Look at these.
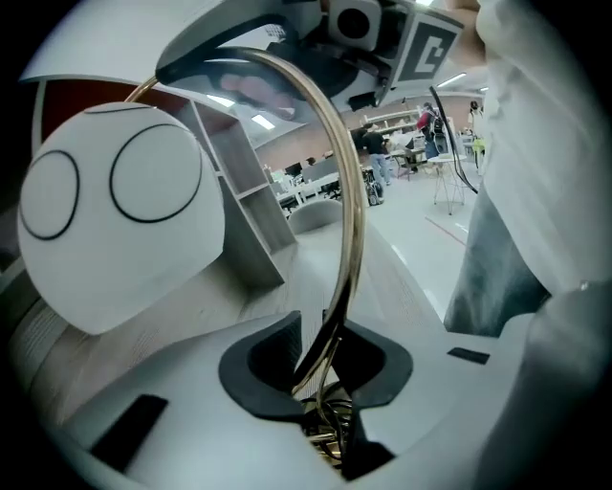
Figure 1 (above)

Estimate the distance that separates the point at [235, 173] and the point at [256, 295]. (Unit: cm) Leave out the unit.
45.8
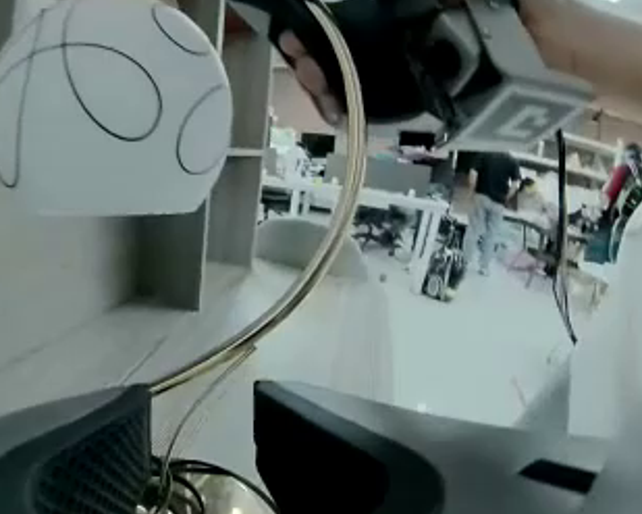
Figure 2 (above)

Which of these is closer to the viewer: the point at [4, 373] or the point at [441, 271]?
point at [4, 373]
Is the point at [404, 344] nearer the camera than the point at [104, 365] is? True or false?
false
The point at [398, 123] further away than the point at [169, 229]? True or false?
false
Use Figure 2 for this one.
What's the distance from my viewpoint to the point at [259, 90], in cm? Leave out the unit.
62.5
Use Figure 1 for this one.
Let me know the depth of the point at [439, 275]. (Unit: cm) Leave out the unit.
93.5
